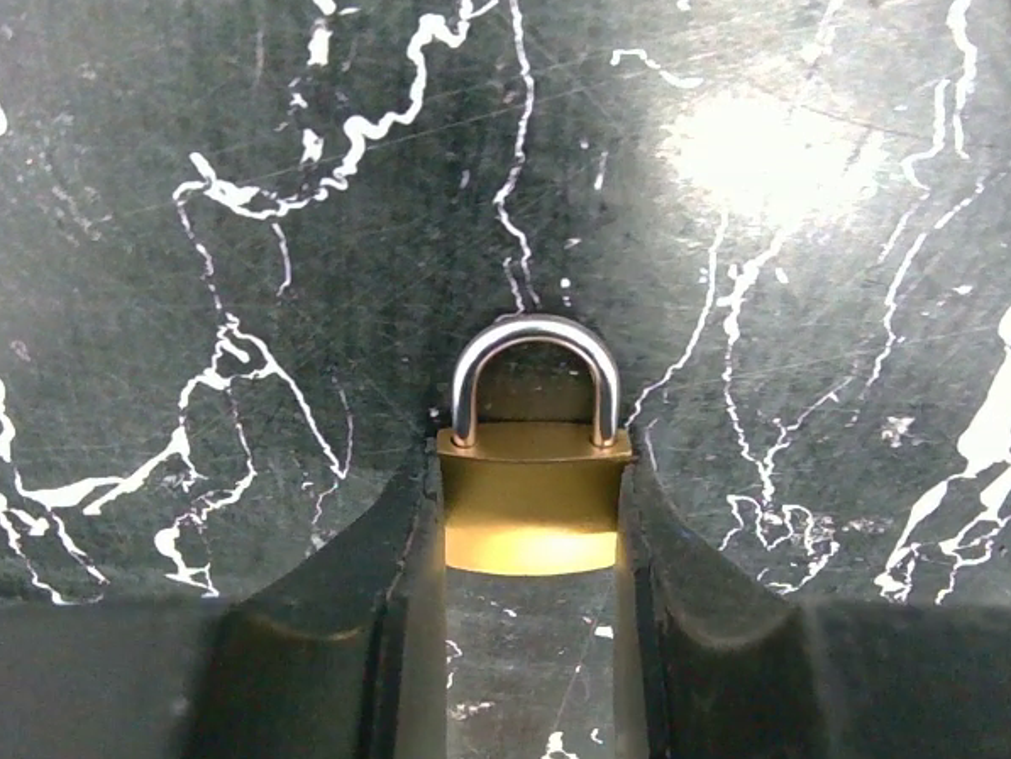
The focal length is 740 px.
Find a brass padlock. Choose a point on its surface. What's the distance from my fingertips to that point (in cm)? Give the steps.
Where the fingertips would meet: at (533, 470), depth ~ 14.9 cm
Brass padlock: at (530, 473), depth ~ 13.9 cm
Forward = object depth - fingertip depth = 13.9 - 14.9 = -1.0 cm
Right of the fingertips ~ 0.0 cm
Down from the fingertips ~ -0.1 cm
Distance = sqrt(forward**2 + right**2 + down**2) = sqrt((-1.0)**2 + 0.0**2 + (-0.1)**2) = 1.0 cm
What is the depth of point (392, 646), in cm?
9.3
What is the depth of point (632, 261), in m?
0.124
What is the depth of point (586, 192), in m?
0.116
